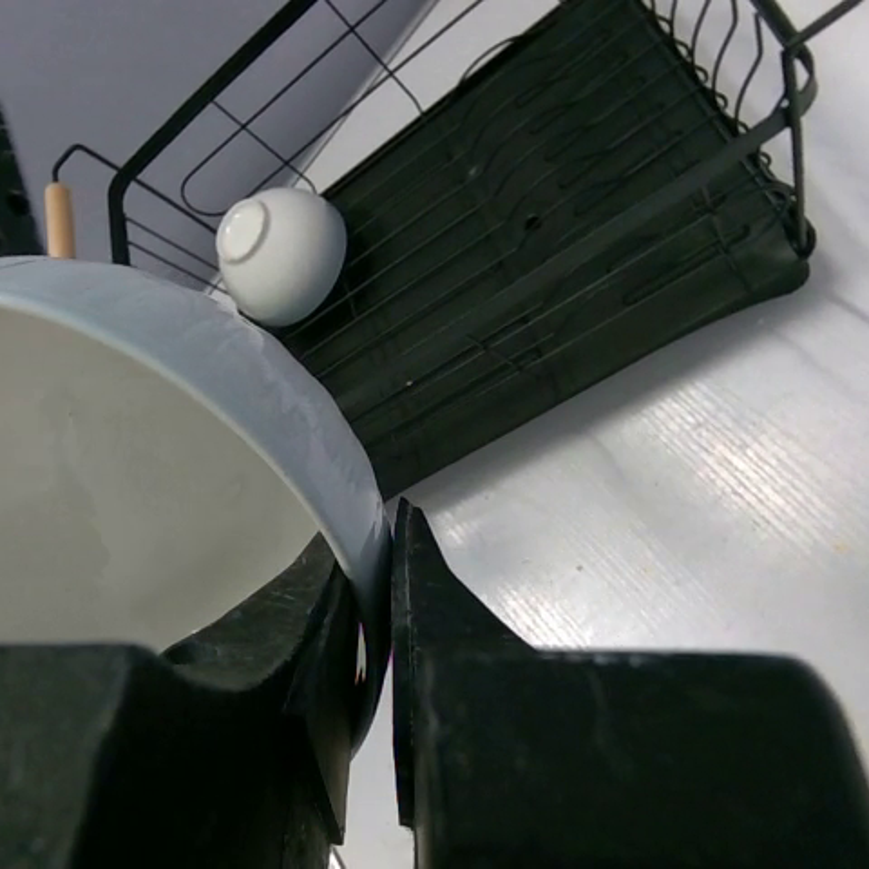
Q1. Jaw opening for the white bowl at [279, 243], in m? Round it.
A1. That'd be about 0.11 m.

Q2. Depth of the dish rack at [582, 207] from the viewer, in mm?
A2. Maybe 522 mm.

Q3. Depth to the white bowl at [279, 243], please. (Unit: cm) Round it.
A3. 56 cm, roughly.

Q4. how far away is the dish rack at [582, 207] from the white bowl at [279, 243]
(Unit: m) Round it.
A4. ~0.23 m

